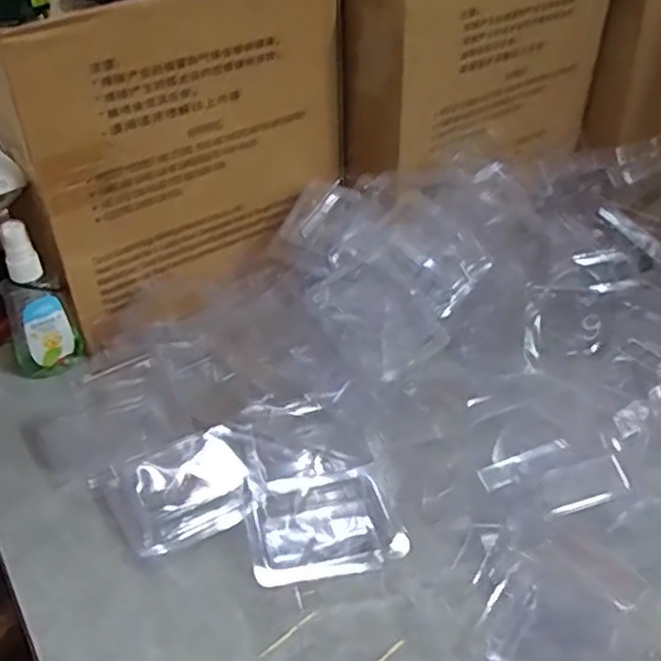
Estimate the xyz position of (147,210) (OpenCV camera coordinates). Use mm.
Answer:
(-150, -98, 573)

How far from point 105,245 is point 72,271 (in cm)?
3.3

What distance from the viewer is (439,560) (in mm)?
448

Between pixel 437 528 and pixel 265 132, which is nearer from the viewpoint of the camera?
pixel 437 528

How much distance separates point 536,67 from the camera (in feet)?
2.227

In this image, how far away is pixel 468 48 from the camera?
24.12 inches

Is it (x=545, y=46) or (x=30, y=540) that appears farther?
(x=545, y=46)

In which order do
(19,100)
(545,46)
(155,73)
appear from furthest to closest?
(545,46) > (155,73) > (19,100)

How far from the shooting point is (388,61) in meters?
0.587

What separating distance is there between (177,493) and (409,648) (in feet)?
0.571

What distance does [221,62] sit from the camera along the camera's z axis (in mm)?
547

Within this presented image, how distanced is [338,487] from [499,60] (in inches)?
16.31

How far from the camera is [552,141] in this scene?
0.746 meters

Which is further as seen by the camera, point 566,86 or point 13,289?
point 566,86

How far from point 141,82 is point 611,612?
468 millimetres

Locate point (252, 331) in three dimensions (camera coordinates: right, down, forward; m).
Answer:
(-0.065, 0.001, 0.587)

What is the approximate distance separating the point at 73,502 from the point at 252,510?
0.127 metres

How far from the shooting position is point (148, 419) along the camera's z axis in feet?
1.824

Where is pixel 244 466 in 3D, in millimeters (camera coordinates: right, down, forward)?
(-58, 92, 481)

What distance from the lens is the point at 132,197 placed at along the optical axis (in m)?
0.558

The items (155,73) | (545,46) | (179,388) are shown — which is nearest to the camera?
(155,73)

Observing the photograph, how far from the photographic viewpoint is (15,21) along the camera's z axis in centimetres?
44.7

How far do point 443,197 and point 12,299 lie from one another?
35.5cm
